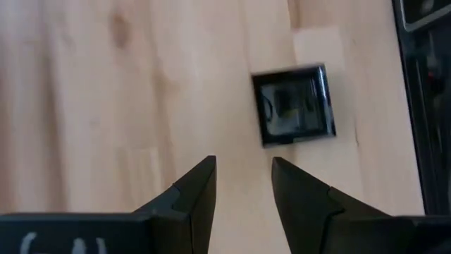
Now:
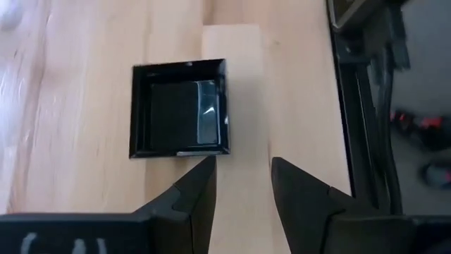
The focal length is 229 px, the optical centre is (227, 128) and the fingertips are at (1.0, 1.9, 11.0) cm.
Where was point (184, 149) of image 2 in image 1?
[298, 136]
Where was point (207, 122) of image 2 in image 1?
[310, 112]
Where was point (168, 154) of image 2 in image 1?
[287, 140]
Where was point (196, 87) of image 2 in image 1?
[297, 85]
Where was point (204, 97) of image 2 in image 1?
[304, 93]
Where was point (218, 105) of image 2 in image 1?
[316, 98]
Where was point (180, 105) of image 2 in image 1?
[287, 101]
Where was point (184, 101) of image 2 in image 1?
[289, 98]
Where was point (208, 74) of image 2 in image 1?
[307, 75]
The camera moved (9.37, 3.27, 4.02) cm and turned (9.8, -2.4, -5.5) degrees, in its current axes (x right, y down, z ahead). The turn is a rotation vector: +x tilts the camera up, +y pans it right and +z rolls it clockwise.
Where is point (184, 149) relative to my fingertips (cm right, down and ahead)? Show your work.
Same point in image 1: (298, 136)
Lens distortion: small
Corrected for the turn = (298, 136) rotated by (-9.8, 2.4, 5.5) degrees = (307, 184)
Parallax in x = 307 - 184 = 123 px
Pixels from centre = 307 - 227 = 80 px
Depth = (focal length × move right - pixels from centre × move ahead) / parallax = (229 × 9.37 - 80 × 4.02) / 123 = (2145.73 - 321.6) / 123 = 1824.13 / 123 = 14.8 cm
Right of the camera = (x - centre x) × depth / focal length = (184 - 227) × 14.8 / 229 = -2.8 cm
Down from the camera = (y - centre y) × depth / focal length = (149 - 128) × 14.8 / 229 = 1.4 cm
Offset = (right, down, depth) - fingertips = (-2.8, 1.4, 14.8) - (1.0, 1.9, 11.0) = (-3.8, -0.5, 3.8) cm
Is that point where the fingertips would close? no
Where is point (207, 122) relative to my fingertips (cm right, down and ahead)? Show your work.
Same point in image 1: (310, 112)
Lens distortion: small
Corrected for the turn = (310, 112) rotated by (-9.8, 2.4, 5.5) degrees = (321, 160)
Parallax in x = 321 - 207 = 114 px
Pixels from centre = 321 - 227 = 94 px
Depth = (focal length × move right - pixels from centre × move ahead) / parallax = (229 × 9.37 - 94 × 4.02) / 114 = (2145.73 - 377.88) / 114 = 1767.85 / 114 = 15.5 cm
Right of the camera = (x - centre x) × depth / focal length = (207 - 227) × 15.5 / 229 = -1.4 cm
Down from the camera = (y - centre y) × depth / focal length = (122 - 128) × 15.5 / 229 = -0.4 cm
Offset = (right, down, depth) - fingertips = (-1.4, -0.4, 15.5) - (1.0, 1.9, 11.0) = (-2.4, -2.3, 4.5) cm
Is that point where the fingertips would close? no
